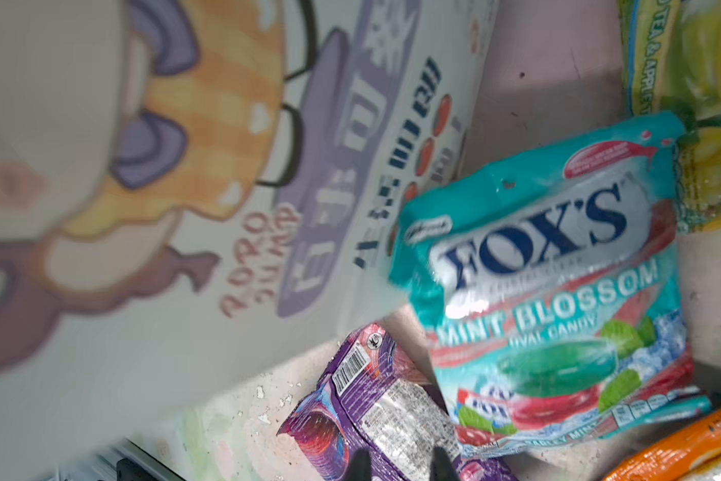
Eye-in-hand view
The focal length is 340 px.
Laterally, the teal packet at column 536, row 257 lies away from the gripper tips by 2.4 in to the right.
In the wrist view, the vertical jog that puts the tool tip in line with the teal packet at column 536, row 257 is 1.1 in up.
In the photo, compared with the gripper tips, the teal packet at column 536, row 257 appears higher.
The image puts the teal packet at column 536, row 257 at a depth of 5.5 in.
